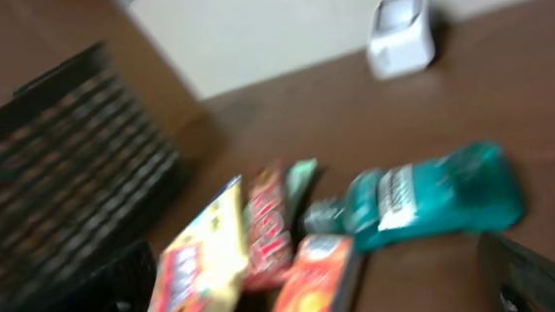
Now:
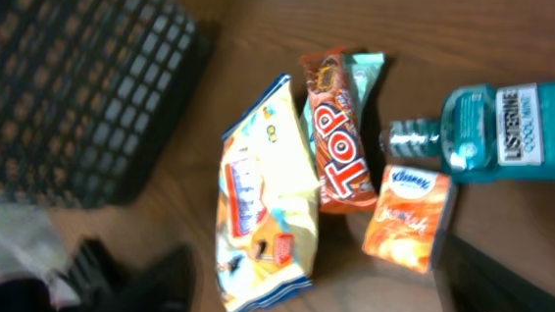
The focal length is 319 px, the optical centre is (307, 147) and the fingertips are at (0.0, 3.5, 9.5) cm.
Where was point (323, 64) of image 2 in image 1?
[267, 167]
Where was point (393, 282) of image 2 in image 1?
out of view
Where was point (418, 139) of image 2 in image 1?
[330, 212]
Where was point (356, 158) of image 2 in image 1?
[280, 233]
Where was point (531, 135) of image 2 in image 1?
[407, 193]
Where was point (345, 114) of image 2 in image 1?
[276, 200]
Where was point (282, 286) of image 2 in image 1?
out of view
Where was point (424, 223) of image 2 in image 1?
[326, 277]
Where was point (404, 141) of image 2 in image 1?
[320, 215]
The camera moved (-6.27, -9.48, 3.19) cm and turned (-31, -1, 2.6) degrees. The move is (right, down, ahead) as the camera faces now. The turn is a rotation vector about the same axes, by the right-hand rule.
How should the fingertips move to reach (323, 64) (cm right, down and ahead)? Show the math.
In image 1: (267, 167)
Lens distortion: small
Corrected for the turn = (267, 167) rotated by (31, 1, -2.6) degrees = (265, -16)
Shift in y = -16 - 64 = -80 px
Pixels from centre = -16 - 147 = -163 px
Depth = (focal length · move down - pixels from centre · move ahead) / shift = (319 · (-9.48) - (-163) · 3.19) / (-80) = (-3024.12 - (-519.97)) / (-80) = -2504.15 / (-80) = 31.3 cm
Right of the camera = (x - centre x) · depth / focal length = (323 - 307) · 31.3 / 319 = 1.6 cm
Down from the camera = (y - centre y) · depth / focal length = (64 - 147) · 31.3 / 319 = -8.1 cm
From the fingertips = (right, down, depth) - fingertips = (1.6, -8.1, 31.3) - (0.0, 3.5, 9.5) = (1.6, -11.6, 21.8) cm
Between the fingers? no
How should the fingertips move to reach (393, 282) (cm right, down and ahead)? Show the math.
In image 1: out of view, so can't triangulate
Depth ≈ 25.6 cm
Right of the camera = (x - centre x) · depth / focal length = (393 - 307) · 25.6 / 319 = 6.9 cm
Down from the camera = (y - centre y) · depth / focal length = (282 - 147) · 25.6 / 319 = 10.8 cm
From the fingertips = (right, down, depth) - fingertips = (6.9, 10.8, 25.6) - (0.0, 3.5, 9.5) = (6.9, 7.3, 16.1) cm
Between the fingers? no
